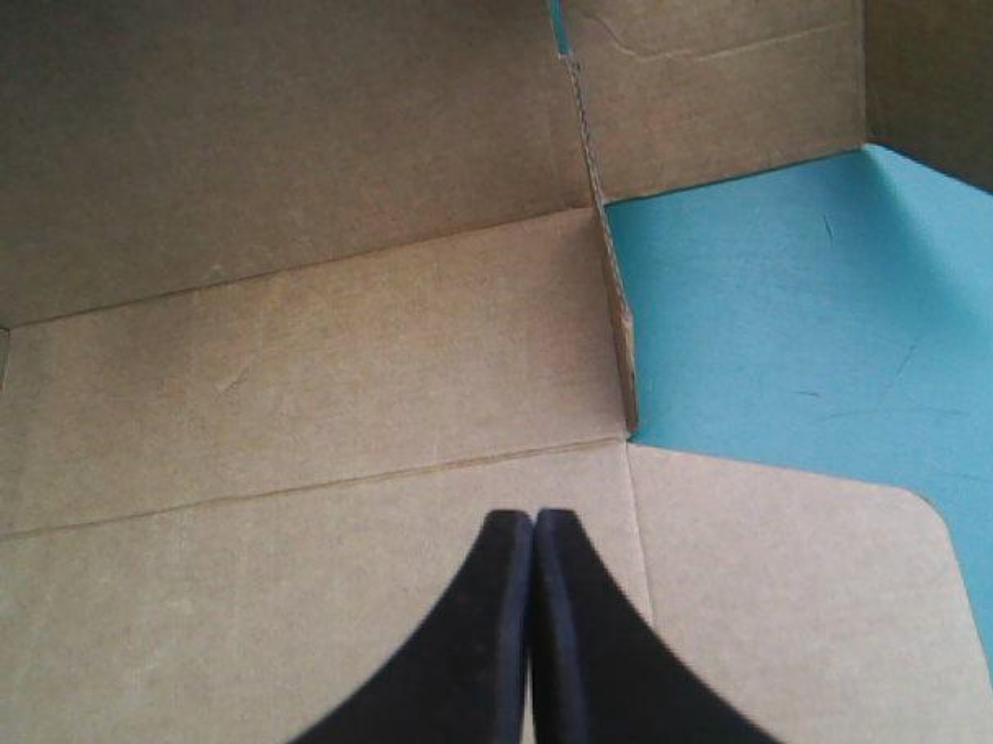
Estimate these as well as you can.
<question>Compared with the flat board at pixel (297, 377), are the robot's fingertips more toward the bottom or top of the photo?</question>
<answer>bottom</answer>
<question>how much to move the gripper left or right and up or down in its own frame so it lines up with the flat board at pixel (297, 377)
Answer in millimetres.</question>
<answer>96 millimetres to the left, 55 millimetres down</answer>
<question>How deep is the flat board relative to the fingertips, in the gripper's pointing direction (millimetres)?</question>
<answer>209 millimetres</answer>
